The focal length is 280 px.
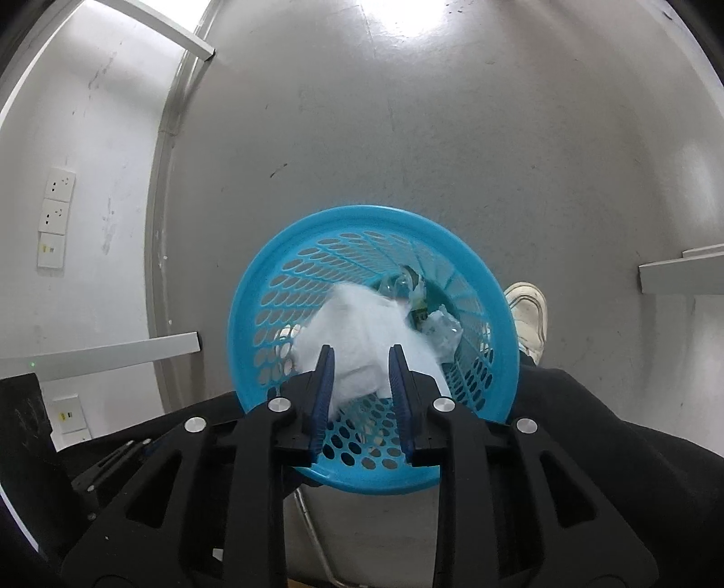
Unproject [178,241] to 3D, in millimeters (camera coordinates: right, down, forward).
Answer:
(-490, -124, 625)

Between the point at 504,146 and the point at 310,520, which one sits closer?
the point at 504,146

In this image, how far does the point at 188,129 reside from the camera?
643 millimetres

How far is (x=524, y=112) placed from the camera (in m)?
0.36

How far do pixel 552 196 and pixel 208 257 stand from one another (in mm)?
710

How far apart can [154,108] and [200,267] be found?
24.50 inches

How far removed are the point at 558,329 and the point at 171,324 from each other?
879 mm

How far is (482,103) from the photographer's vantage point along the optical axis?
1.269 feet

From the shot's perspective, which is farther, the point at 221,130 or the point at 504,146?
the point at 221,130

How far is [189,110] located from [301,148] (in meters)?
0.57

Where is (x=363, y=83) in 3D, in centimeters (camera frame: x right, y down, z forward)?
(0.4, -41.9, 45.9)

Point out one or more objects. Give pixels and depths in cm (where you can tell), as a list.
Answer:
- white shoe [529,312]: 34.6 cm
- white tissue [362,334]

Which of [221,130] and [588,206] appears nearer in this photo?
[588,206]

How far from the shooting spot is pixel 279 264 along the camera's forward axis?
0.23 meters

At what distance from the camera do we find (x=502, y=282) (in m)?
0.39

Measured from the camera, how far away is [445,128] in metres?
0.41

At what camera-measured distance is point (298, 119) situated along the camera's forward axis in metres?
0.51

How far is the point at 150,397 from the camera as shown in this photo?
548mm
